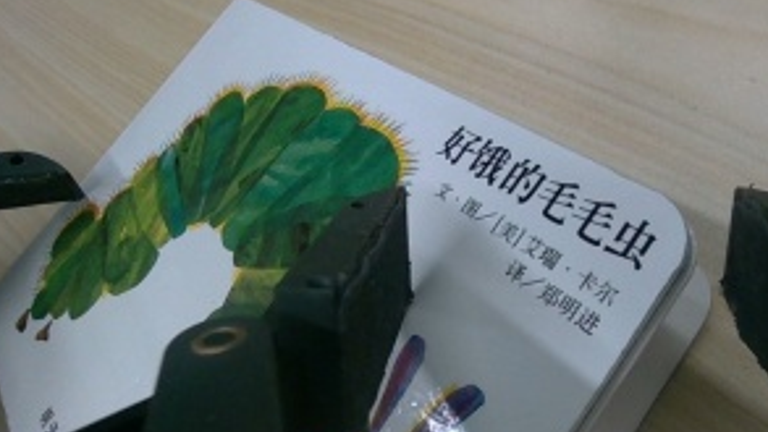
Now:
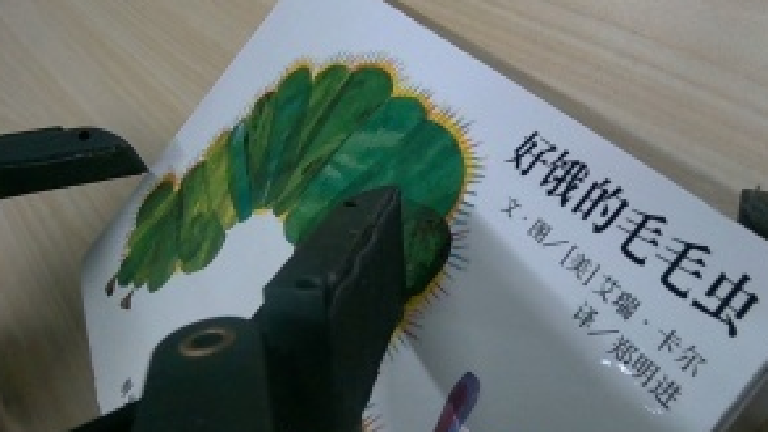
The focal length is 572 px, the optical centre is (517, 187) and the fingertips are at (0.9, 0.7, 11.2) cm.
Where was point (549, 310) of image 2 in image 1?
[484, 271]
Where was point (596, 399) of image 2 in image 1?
[529, 338]
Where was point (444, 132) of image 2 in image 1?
[378, 134]
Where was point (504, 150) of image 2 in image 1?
[434, 144]
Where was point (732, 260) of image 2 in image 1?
[634, 211]
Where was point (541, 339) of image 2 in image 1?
[478, 296]
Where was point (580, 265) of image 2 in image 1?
[509, 231]
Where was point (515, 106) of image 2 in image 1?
[442, 107]
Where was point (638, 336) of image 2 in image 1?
[562, 281]
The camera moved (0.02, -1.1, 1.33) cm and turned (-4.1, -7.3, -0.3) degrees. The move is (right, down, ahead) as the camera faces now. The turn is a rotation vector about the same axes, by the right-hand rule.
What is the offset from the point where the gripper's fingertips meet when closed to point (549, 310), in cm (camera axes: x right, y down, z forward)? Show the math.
Same point in image 1: (484, 271)
Lens distortion: small
Corrected for the turn = (484, 271) rotated by (4.1, 7.3, 0.3) degrees = (557, 230)
Disparity in y = 230 - 310 = -80 px
Pixels from centre = 230 - 187 = 43 px
Depth = (focal length * move down - pixels from centre * move ahead) / disparity = (572 * (-1.1) - 43 * 1.33) / (-80) = (-629.2 - 57.19) / (-80) = -686.39 / (-80) = 8.6 cm
Right of the camera = (x - centre x) * depth / focal length = (549 - 517) * 8.6 / 572 = 0.5 cm
Down from the camera = (y - centre y) * depth / focal length = (310 - 187) * 8.6 / 572 = 1.8 cm
Offset = (right, down, depth) - fingertips = (0.5, 1.8, 8.6) - (0.9, 0.7, 11.2) = (-0.4, 1.1, -2.6) cm
Would closing now pinch that exact spot? maybe
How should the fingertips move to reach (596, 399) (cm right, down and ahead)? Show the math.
Same point in image 1: (529, 338)
Lens distortion: small
Corrected for the turn = (529, 338) rotated by (4.1, 7.3, 0.3) degrees = (601, 297)
Disparity in y = 297 - 399 = -102 px
Pixels from centre = 297 - 187 = 110 px
Depth = (focal length * move down - pixels from centre * move ahead) / disparity = (572 * (-1.1) - 110 * 1.33) / (-102) = (-629.2 - 146.3) / (-102) = -775.5 / (-102) = 7.6 cm
Right of the camera = (x - centre x) * depth / focal length = (596 - 517) * 7.6 / 572 = 1.0 cm
Down from the camera = (y - centre y) * depth / focal length = (399 - 187) * 7.6 / 572 = 2.8 cm
Offset = (right, down, depth) - fingertips = (1.0, 2.8, 7.6) - (0.9, 0.7, 11.2) = (0.1, 2.1, -3.6) cm
Would closing now pinch that exact spot? maybe
